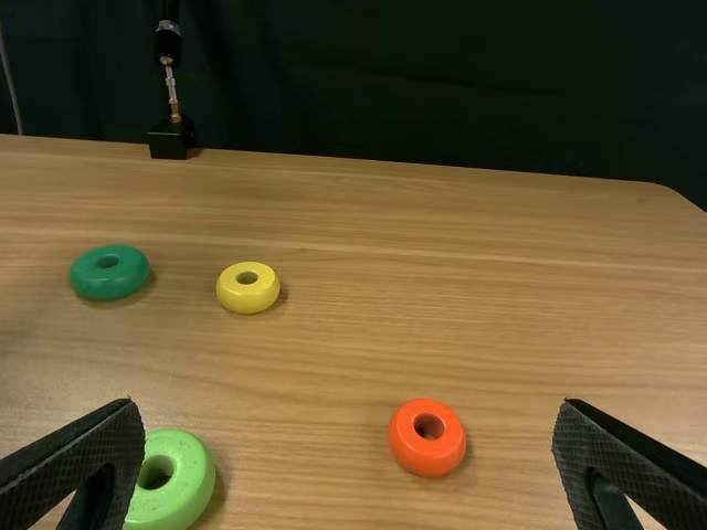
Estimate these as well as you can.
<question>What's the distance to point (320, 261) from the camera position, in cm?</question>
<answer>39.6 cm.</answer>
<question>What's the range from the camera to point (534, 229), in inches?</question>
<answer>18.7 in.</answer>
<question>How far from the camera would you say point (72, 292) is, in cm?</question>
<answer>33.8 cm.</answer>
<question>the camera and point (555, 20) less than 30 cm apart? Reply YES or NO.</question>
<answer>NO.</answer>
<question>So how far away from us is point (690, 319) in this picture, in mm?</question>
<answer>363 mm.</answer>
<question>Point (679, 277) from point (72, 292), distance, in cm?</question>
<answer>55.0 cm.</answer>
